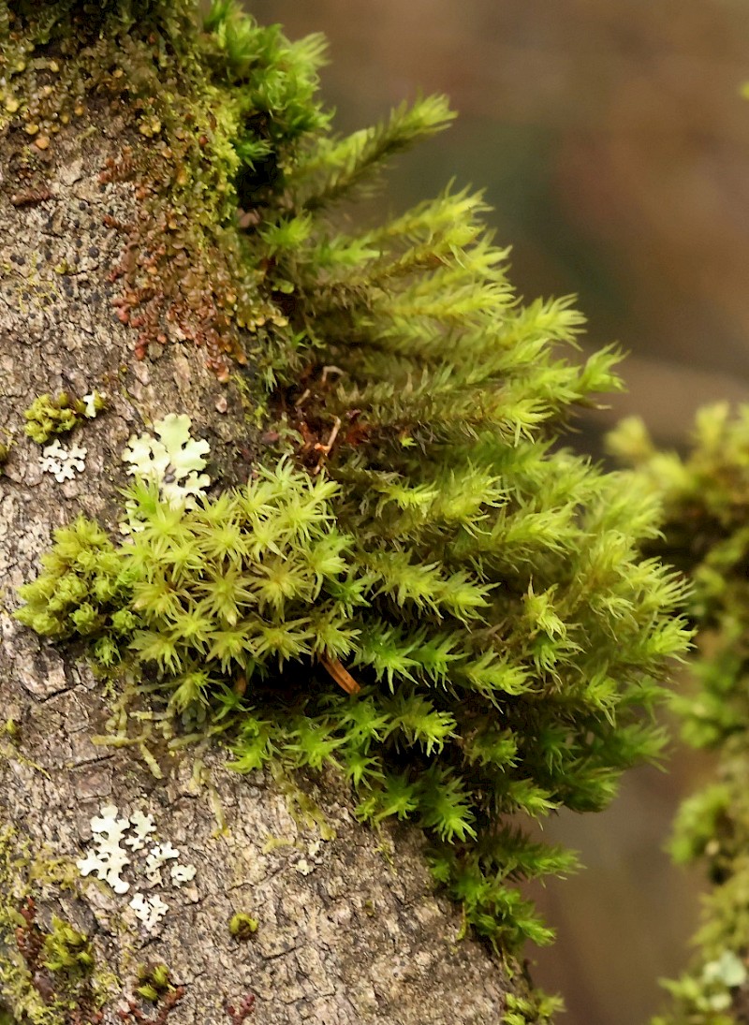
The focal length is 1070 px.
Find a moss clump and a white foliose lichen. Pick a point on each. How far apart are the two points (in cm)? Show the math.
Moss clump: pixel (402, 648), depth: about 8.7 cm
White foliose lichen: pixel (118, 859), depth: about 8.1 cm
Difference in the image plane: about 2.6 cm
Depth difference = 8.7 - 8.1 = 0.6 cm
Distance = sqrt(difference in the image plane^2 + depth difference^2) = sqrt(2.6^2 + 0.6^2) = 2.7 cm
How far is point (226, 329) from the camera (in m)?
0.088
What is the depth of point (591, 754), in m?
0.101
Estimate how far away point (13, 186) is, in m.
0.083
